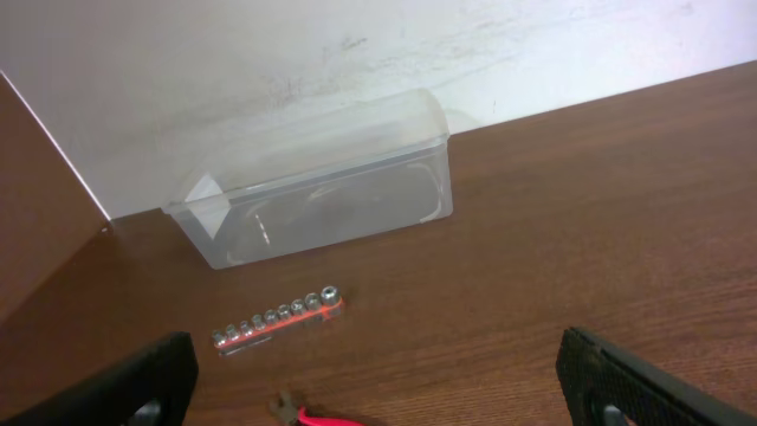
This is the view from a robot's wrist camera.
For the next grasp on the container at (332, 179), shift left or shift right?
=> Left
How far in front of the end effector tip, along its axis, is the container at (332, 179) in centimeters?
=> 29.4 centimetres
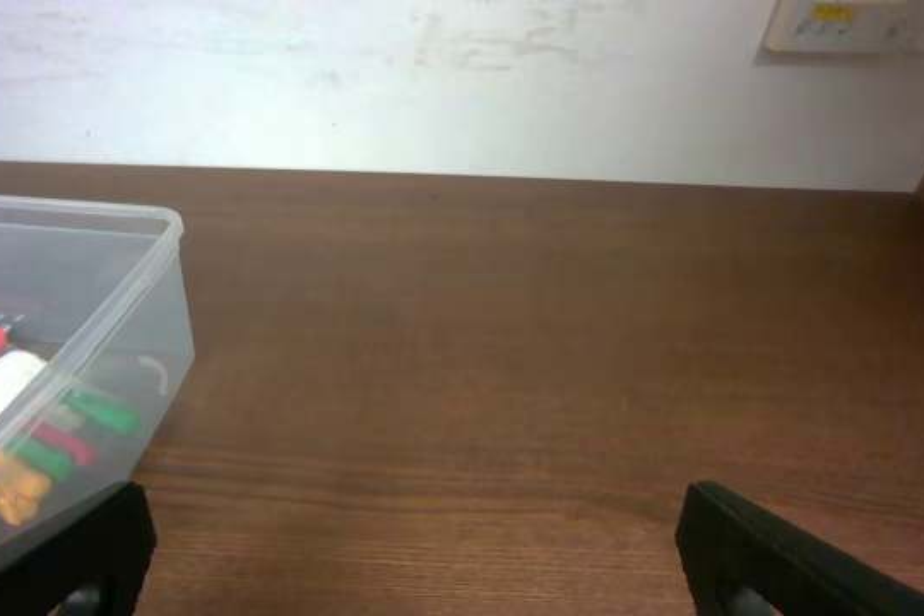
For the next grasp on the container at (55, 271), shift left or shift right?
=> Left
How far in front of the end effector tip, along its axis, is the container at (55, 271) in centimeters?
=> 24.0 centimetres
